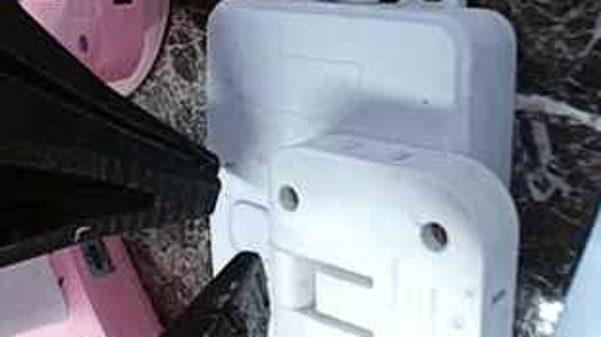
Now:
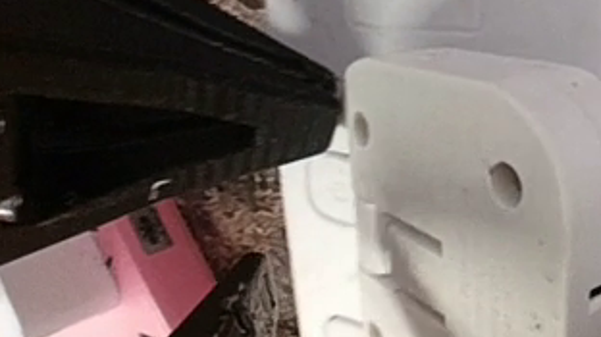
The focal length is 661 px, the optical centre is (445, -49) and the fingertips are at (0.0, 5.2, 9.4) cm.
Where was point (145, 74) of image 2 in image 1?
[70, 151]
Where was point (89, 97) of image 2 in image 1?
[29, 164]
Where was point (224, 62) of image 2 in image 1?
[130, 146]
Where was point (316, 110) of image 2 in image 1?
[199, 185]
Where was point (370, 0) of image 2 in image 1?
[285, 91]
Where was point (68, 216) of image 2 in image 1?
[11, 248]
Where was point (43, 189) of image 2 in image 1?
out of view
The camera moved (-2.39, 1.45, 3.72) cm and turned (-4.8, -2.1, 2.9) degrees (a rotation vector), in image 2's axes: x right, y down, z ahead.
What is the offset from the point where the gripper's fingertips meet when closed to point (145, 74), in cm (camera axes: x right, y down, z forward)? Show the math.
In image 1: (70, 151)
Lens distortion: too large to triangulate
Depth ≈ 9.2 cm
Right of the camera ≈ -4.5 cm
Down from the camera ≈ 1.9 cm
Offset = (right, down, depth) − fingertips = (-4.5, 1.9, 9.2) − (0.0, 5.2, 9.4) = (-4.5, -3.3, -0.2) cm
Is that point where the fingertips would close? no
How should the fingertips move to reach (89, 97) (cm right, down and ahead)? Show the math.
In image 1: (29, 164)
Lens distortion: too large to triangulate
Depth ≈ 8.8 cm
Right of the camera ≈ -5.3 cm
Down from the camera ≈ 2.2 cm
Offset = (right, down, depth) − fingertips = (-5.3, 2.2, 8.8) − (0.0, 5.2, 9.4) = (-5.3, -3.0, -0.6) cm
Is that point where the fingertips would close? no
